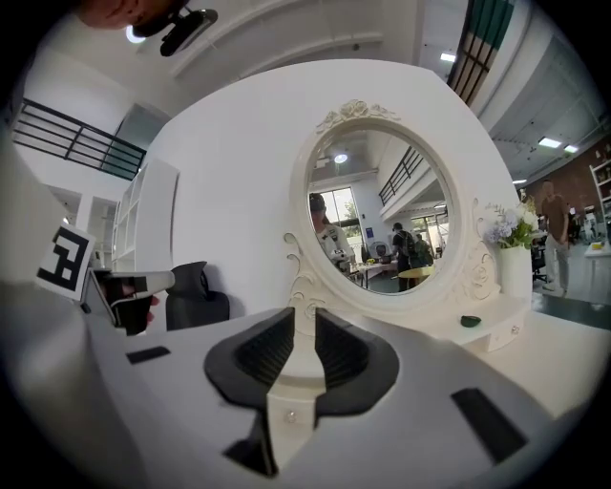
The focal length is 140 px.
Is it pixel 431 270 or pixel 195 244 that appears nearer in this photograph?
pixel 431 270

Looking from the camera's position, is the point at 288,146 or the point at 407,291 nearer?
the point at 407,291

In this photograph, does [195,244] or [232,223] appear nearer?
[232,223]

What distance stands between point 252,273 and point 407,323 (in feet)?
1.801

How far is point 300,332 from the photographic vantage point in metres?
0.381

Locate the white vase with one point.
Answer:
[516,272]

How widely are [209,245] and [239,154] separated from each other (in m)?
0.492

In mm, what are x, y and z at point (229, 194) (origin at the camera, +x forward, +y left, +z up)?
(630, 364, 221)

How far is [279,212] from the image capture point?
538mm

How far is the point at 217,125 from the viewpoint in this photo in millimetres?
756

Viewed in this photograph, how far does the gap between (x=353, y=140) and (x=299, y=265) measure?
497 millimetres

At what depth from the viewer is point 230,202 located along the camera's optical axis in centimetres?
62.3

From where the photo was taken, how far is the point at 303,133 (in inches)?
21.19

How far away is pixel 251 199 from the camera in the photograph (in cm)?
58.4

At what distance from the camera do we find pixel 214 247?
2.083 ft

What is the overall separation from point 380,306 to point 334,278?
142 millimetres

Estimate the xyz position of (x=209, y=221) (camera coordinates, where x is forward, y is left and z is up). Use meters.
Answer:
(0.663, 0.495, 0.099)

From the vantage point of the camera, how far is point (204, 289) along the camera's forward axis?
486 mm
